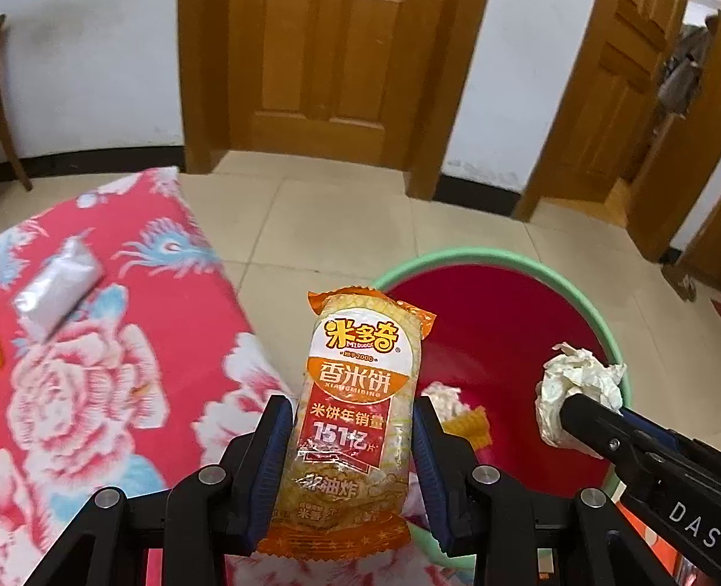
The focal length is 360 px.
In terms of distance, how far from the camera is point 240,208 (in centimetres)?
118.5

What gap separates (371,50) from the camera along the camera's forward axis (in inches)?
44.89

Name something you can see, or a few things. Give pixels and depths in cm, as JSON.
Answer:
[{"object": "rice cracker packet", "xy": [356, 428], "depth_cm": 10.6}]

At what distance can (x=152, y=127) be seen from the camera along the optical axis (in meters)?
1.166

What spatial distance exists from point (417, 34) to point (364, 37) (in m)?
0.193

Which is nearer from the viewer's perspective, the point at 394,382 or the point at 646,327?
the point at 394,382

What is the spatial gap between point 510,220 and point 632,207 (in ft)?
3.419

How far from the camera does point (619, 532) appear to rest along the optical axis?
49mm

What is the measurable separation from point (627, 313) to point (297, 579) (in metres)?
1.497

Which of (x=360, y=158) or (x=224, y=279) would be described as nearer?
(x=224, y=279)

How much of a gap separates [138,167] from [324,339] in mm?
1585

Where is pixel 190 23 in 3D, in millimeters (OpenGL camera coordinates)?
(-553, 908, -861)

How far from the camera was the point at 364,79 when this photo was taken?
1.229m

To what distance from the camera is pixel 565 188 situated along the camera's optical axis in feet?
5.223

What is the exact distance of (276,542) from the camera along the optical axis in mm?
90

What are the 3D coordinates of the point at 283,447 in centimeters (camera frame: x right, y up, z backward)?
(-2.3, -4.6, -10.0)

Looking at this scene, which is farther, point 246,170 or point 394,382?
point 246,170

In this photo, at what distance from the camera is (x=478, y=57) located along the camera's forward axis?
3.124 feet
